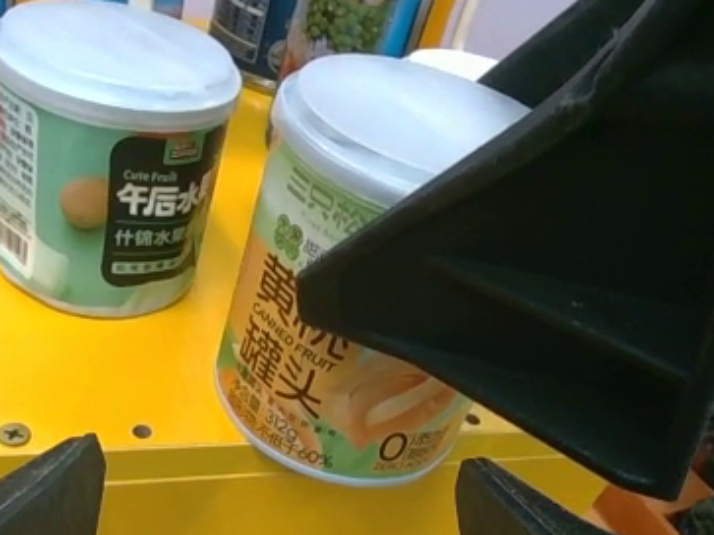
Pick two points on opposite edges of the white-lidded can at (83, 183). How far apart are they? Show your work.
Physical size ≈ 8.9 cm
Endpoints: (55, 303), (127, 7)
Size in the image = sqrt((127 - 55)^2 + (303 - 7)^2) = 305 px
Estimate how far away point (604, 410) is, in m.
0.13
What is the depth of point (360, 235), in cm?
13.6
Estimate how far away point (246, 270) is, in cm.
19.1
